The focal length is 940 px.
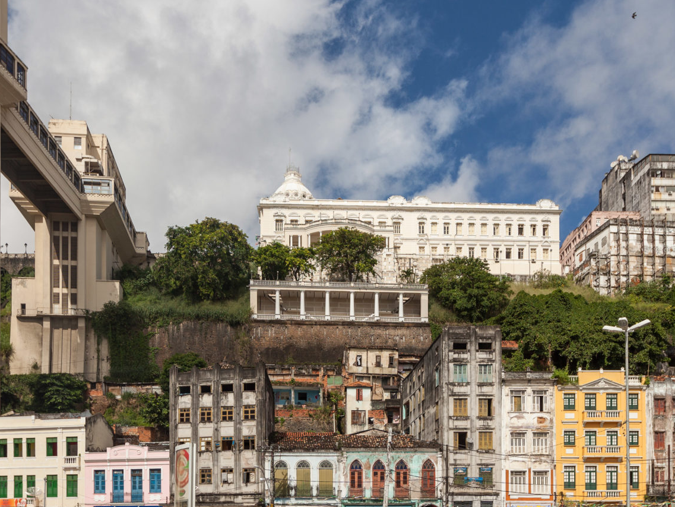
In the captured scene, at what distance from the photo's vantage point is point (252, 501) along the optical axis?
61.7 meters

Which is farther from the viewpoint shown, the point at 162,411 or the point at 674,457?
the point at 162,411

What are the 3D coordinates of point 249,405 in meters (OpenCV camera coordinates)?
(-6.00, 10.30, 63.69)

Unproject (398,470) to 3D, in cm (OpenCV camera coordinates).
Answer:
(401, 1437, 6242)

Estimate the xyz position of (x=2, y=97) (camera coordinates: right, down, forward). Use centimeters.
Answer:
(-2611, -1212, 7296)

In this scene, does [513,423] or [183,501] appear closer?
[183,501]

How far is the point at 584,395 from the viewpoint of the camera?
64.9 m

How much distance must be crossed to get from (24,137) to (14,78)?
24.2ft

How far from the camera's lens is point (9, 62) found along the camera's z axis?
73.3 meters

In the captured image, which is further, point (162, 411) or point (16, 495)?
point (162, 411)

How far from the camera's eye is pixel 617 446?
2517 inches

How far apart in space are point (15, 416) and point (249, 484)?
678 inches

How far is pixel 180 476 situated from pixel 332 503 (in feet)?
102

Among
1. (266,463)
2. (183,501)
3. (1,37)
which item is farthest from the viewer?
(1,37)

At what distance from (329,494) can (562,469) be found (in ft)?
52.2

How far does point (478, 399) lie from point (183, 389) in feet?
67.2

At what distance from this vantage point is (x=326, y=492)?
203ft

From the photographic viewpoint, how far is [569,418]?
64.8 m

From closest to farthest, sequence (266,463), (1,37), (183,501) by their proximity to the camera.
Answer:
(183,501) < (266,463) < (1,37)

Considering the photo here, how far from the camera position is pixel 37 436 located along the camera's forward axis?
6328 centimetres

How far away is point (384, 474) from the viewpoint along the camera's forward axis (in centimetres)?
6213

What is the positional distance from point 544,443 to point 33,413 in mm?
37022

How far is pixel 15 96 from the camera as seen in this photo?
73.4 metres
